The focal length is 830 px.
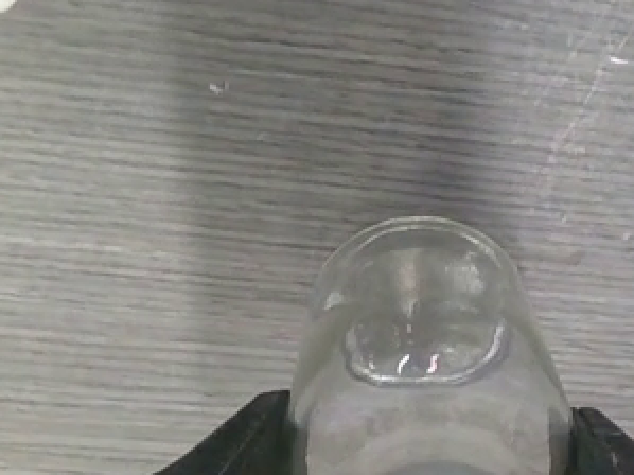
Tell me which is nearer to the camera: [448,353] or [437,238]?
[448,353]

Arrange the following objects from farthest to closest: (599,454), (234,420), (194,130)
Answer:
(194,130)
(234,420)
(599,454)

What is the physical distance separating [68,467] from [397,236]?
9.3 centimetres

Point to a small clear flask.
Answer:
(420, 348)

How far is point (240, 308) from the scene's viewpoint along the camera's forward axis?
0.173 meters

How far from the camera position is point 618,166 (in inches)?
6.12

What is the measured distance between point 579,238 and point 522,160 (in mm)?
21

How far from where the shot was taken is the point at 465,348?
0.417 feet

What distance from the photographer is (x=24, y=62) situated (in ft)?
0.510

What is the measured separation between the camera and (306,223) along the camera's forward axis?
6.46 inches

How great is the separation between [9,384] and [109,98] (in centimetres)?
6.7

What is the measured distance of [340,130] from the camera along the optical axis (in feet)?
0.513

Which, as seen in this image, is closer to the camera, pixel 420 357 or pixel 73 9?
pixel 420 357

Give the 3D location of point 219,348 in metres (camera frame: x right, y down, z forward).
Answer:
(-0.020, 0.023, 0.177)

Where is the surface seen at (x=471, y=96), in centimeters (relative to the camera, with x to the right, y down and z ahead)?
(2.8, -2.6, 15.2)

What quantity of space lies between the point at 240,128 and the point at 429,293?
0.047m

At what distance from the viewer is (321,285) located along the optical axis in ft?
0.540

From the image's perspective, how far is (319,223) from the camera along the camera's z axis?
0.538ft
